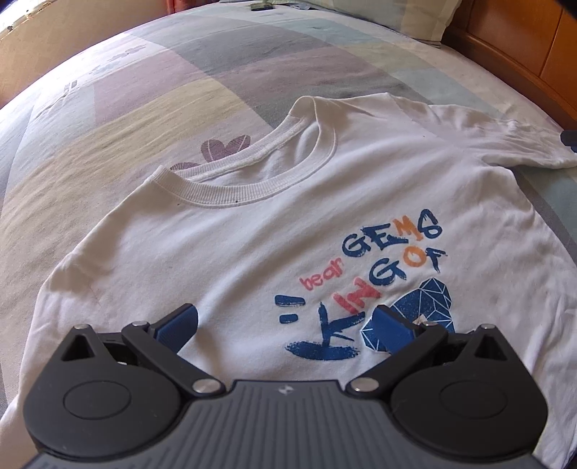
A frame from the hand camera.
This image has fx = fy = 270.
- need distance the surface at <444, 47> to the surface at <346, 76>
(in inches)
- About 20.1 inches
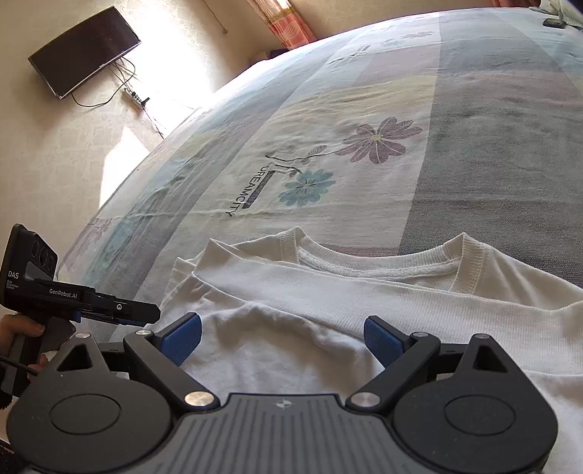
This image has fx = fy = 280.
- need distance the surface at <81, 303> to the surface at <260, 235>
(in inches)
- About 7.8 inches
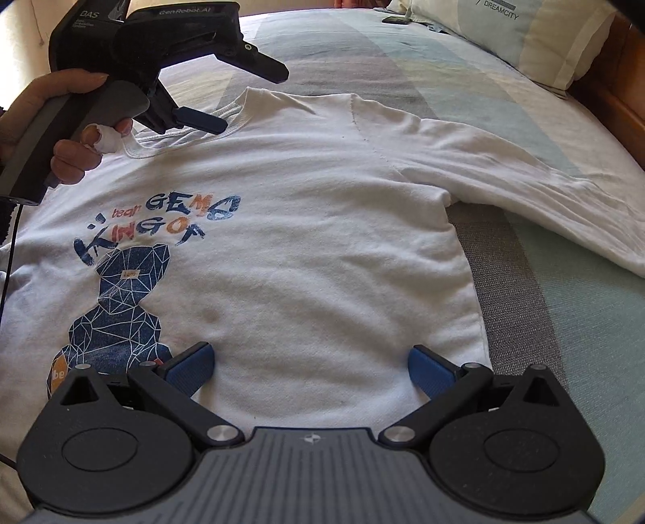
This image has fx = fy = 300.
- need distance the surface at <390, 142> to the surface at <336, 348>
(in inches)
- About 7.1 inches
